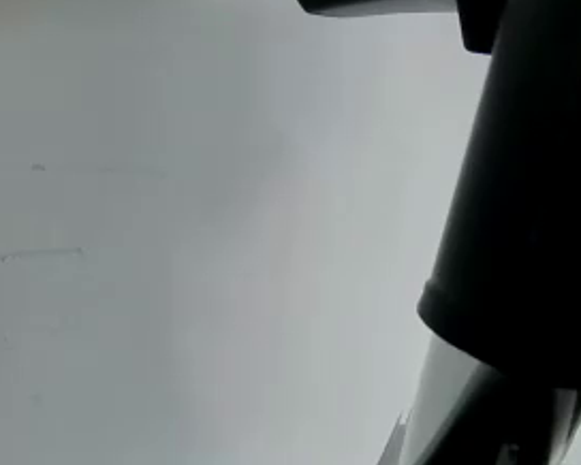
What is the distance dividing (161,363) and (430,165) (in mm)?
733

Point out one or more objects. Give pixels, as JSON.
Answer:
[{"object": "silver wand", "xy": [434, 410]}]

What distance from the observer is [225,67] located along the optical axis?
0.698 feet

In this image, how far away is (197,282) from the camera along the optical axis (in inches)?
9.05

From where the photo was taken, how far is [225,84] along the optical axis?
0.22 m

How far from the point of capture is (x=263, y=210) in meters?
0.28

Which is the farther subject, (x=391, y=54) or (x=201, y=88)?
(x=391, y=54)

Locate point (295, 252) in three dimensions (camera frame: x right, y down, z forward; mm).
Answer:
(5, 20, 333)

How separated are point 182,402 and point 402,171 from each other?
515 millimetres

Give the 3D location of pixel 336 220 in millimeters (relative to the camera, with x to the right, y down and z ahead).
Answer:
(53, -15, 397)

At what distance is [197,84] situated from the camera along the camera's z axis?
0.20 meters

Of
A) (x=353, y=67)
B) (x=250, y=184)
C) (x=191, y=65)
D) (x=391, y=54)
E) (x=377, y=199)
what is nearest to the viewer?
(x=191, y=65)

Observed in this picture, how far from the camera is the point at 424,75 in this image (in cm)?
55.4

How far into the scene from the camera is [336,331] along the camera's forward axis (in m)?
0.47

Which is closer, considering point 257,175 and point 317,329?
point 257,175

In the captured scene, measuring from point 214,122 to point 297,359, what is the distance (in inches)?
10.63

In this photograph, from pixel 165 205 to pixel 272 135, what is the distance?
10.5cm

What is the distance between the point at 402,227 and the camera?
0.68m
